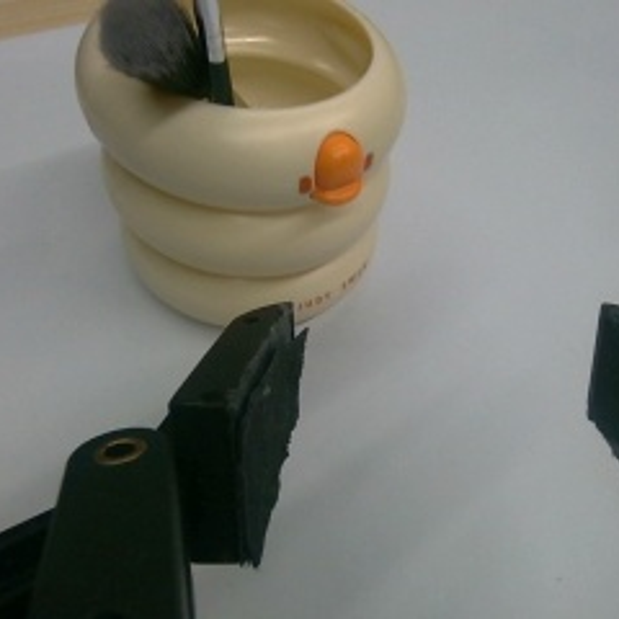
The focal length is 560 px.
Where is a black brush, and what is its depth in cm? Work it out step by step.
Position in the image: (153, 45)
Edges: (101, 49), (202, 49)
Span in pixels = 202 − 101 = 101 px
True span ≈ 2.2 cm
Distance = focal length × true span / span in pixels = 560 × 2.2 / 101 = 12.2 cm
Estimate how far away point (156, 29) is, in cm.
12.5
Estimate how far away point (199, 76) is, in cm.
14.0
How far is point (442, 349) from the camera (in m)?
0.236
